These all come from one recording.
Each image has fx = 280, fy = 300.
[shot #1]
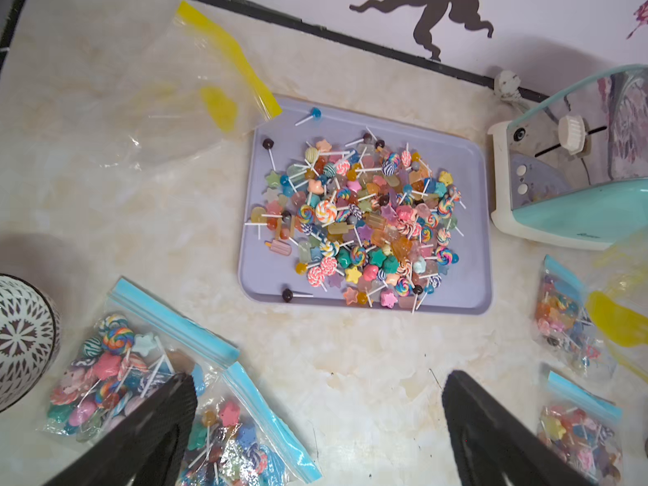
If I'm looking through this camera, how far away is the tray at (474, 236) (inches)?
17.5 inches
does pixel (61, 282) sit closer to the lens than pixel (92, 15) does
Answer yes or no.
yes
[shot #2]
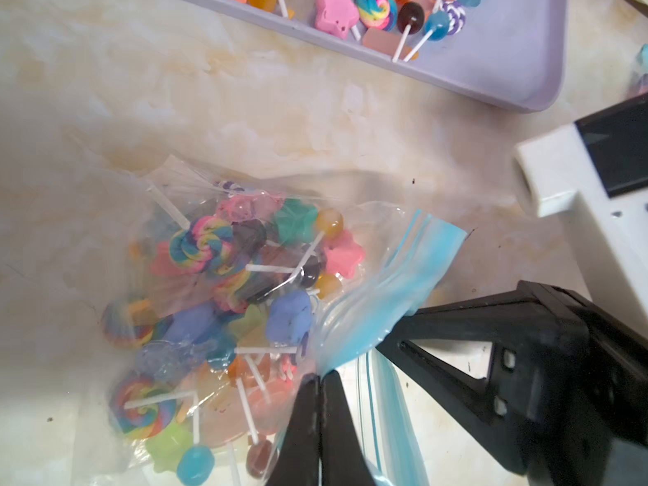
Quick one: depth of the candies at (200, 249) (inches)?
5.0 inches
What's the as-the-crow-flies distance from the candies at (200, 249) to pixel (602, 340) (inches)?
6.6 inches
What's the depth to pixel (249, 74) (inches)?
5.4 inches
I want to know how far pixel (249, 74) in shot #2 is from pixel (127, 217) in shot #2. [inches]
3.4 inches
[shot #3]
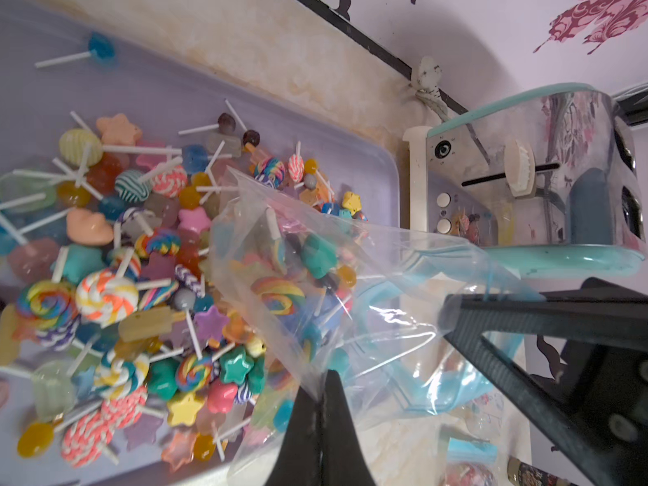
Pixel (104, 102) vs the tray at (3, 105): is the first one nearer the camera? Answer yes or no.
no
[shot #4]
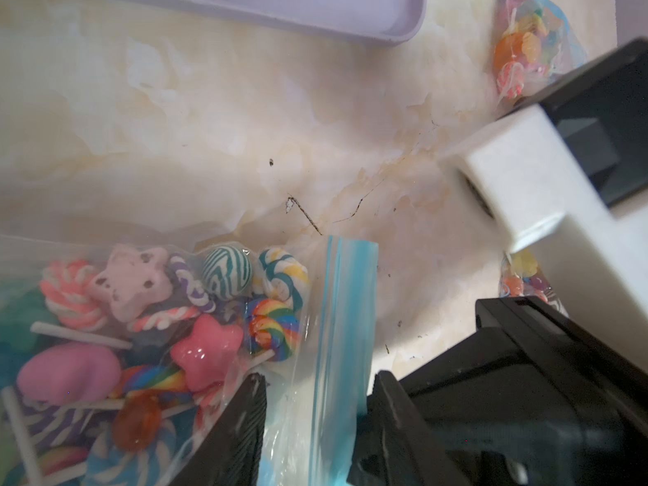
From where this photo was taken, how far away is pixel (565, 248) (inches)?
3.1 inches
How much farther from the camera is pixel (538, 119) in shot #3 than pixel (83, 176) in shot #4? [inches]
6.6 inches
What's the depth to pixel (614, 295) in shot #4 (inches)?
2.9 inches
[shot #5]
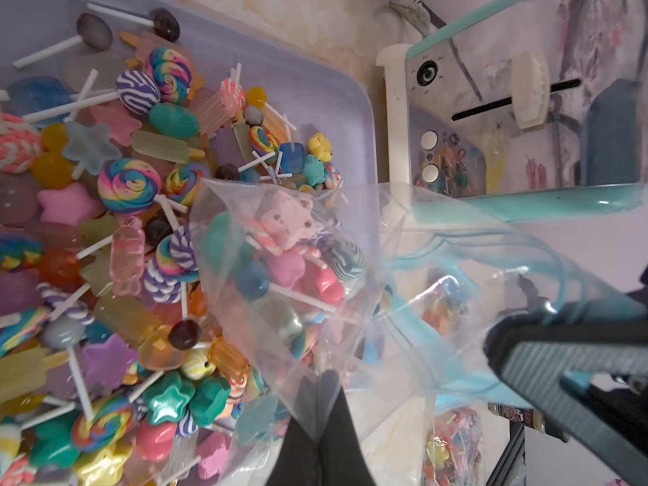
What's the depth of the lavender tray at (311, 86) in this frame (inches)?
9.1 inches
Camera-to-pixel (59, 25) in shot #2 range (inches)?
4.3 inches
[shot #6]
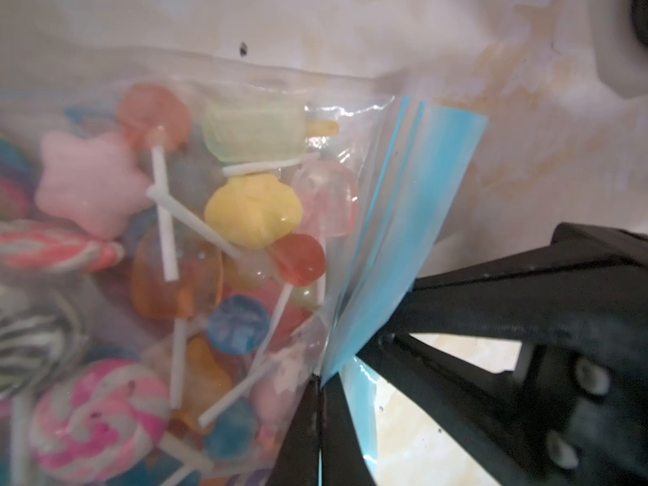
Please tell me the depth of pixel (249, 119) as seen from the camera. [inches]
2.8 inches
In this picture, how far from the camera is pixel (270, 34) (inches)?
2.9 inches
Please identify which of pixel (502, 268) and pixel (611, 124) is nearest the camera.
pixel (502, 268)
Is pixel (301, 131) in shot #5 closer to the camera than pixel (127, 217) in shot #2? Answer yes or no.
no
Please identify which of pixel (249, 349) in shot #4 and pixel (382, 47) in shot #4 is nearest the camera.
pixel (249, 349) in shot #4
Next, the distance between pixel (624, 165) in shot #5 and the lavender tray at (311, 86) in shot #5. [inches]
8.9 inches
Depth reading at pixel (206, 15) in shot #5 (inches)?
6.6 inches
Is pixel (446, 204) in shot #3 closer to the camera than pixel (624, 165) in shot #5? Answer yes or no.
no
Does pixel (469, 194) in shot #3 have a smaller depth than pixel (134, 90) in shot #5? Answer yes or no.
no
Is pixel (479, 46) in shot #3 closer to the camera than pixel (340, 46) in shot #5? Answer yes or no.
no
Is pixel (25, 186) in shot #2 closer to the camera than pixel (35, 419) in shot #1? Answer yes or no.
yes
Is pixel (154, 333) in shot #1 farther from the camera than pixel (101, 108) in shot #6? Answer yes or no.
yes
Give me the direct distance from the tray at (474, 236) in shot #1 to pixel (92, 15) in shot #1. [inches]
24.2 inches
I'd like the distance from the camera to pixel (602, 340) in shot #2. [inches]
4.3 inches
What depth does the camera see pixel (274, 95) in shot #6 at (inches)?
3.1 inches
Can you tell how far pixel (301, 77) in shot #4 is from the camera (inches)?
5.4 inches
